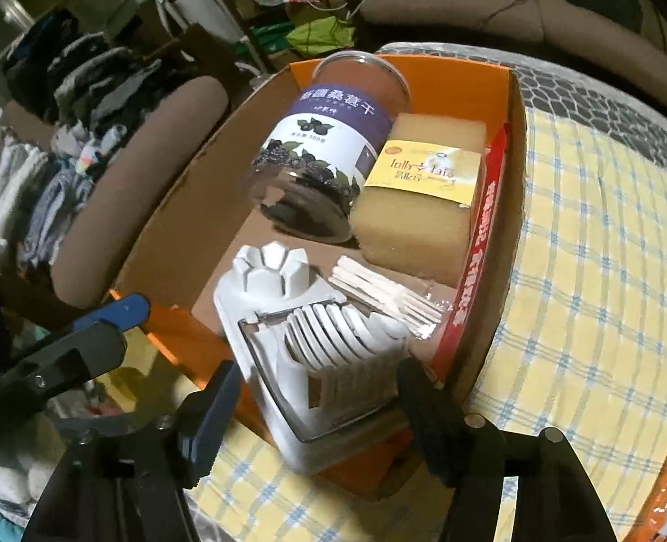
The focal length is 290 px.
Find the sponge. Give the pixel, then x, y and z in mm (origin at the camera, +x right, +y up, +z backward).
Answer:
[420,201], at (54, 43, -171)

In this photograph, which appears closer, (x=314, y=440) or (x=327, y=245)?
(x=314, y=440)

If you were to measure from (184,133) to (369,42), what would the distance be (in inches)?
30.65

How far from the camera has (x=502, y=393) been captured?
0.158 meters

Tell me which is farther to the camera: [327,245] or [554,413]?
[327,245]

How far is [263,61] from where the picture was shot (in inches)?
38.38

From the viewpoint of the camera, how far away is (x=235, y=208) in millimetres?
282

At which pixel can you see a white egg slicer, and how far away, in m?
(307, 314), 0.144 m

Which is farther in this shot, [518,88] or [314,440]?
[518,88]

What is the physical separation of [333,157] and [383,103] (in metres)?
0.086

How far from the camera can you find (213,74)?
63.3 centimetres

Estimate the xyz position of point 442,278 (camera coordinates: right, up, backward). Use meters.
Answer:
(0.078, -0.005, -0.198)

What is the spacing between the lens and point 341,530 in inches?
5.69

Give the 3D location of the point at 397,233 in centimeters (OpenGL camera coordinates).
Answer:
(3.9, 2.3, -17.5)

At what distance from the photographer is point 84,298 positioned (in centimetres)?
50.0

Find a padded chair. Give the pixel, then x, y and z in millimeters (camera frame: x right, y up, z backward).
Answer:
[136, 186], at (-461, 208, -557)

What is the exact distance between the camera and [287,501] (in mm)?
165

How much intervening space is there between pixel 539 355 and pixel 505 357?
27 mm

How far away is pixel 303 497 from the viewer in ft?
0.539
